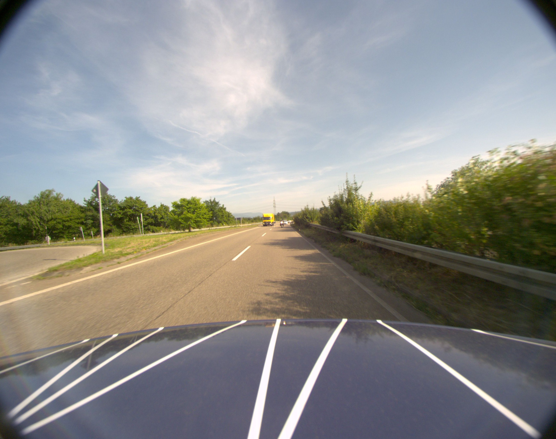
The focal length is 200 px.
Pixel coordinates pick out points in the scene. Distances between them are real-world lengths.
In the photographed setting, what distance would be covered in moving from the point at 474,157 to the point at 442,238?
2455 cm

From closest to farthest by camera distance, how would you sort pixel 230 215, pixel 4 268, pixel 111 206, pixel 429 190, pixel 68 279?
pixel 429 190, pixel 68 279, pixel 4 268, pixel 111 206, pixel 230 215

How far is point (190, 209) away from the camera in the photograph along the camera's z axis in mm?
29485

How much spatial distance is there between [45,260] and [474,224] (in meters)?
19.1

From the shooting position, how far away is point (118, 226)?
4027 cm

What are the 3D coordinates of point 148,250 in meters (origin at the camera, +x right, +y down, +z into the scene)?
(-7.26, 1.58, 10.82)

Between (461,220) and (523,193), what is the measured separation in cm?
84

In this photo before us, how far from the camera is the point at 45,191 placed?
111ft

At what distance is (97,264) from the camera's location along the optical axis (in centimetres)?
713

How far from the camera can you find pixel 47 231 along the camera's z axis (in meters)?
33.9

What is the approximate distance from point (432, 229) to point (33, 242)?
54.4 metres

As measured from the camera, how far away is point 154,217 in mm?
45390

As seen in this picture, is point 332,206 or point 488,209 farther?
point 332,206

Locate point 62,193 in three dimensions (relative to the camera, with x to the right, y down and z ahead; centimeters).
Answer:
(-3880, -509, 3494)

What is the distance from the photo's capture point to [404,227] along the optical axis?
5772 mm

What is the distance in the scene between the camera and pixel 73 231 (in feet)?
114

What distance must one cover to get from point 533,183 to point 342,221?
7604mm

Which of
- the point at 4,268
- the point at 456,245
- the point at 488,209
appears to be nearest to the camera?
the point at 488,209

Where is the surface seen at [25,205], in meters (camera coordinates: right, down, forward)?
(-45.61, -2.88, 35.12)

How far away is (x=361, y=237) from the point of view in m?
7.42

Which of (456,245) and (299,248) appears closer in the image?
(456,245)

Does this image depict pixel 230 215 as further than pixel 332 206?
Yes

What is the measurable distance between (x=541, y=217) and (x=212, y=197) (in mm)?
58382
